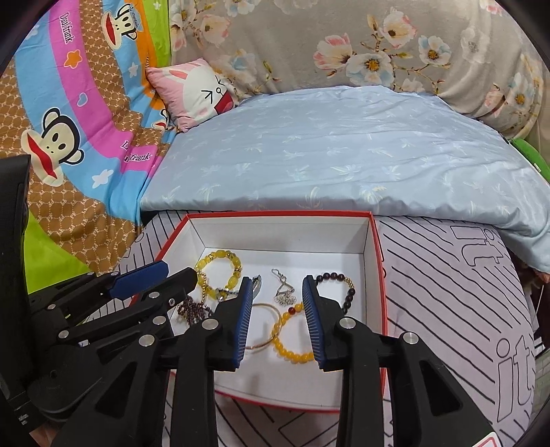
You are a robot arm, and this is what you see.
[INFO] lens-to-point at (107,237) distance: 36.6 cm.
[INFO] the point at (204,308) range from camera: 22.1 cm.
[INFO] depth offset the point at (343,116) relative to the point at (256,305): 33.2 cm.
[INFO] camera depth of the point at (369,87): 72.7 cm.
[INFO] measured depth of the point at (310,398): 14.2 cm.
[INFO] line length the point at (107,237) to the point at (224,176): 30.5 cm.
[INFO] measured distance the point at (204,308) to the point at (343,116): 62.2 cm.
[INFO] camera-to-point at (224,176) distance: 37.5 cm.
